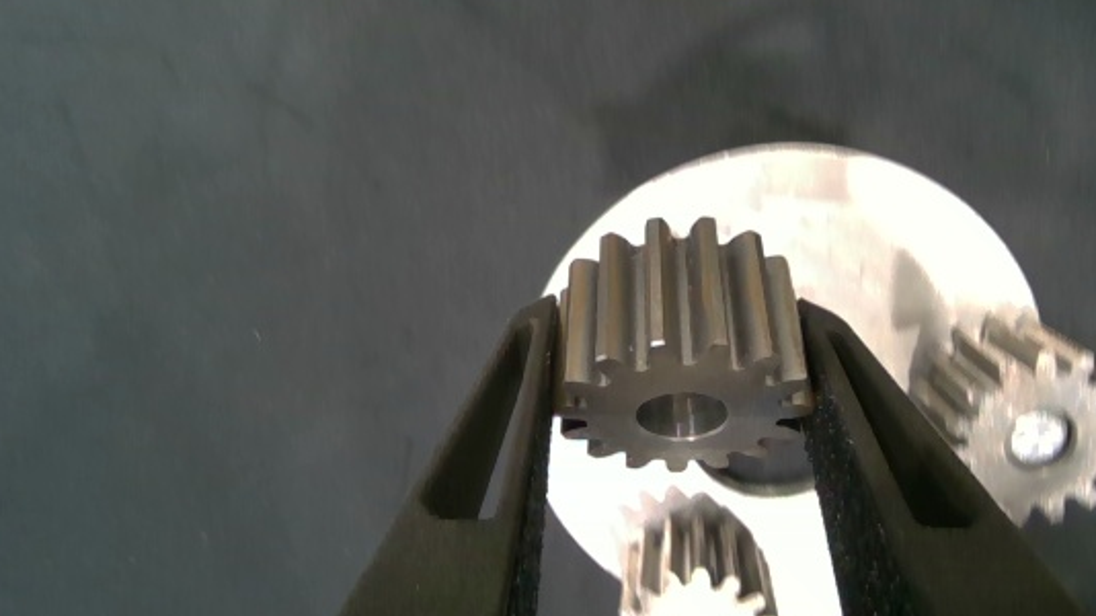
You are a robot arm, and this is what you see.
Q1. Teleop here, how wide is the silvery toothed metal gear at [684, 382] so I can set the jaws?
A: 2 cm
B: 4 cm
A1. B: 4 cm

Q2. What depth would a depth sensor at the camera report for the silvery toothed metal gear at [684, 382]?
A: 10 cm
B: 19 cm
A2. A: 10 cm

